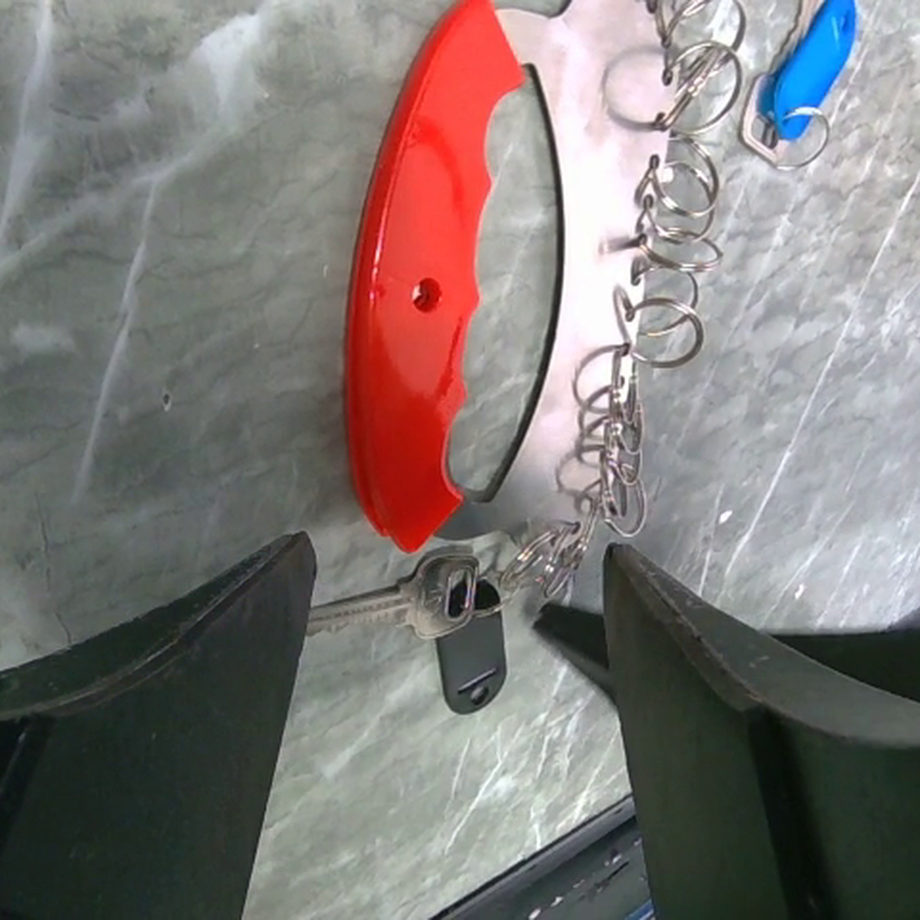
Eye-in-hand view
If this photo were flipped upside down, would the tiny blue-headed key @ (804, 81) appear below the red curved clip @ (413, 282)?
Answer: yes
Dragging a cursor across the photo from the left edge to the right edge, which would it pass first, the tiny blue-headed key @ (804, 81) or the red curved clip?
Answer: the red curved clip
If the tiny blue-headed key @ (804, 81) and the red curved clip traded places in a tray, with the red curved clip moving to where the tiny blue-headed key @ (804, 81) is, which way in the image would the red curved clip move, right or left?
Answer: right
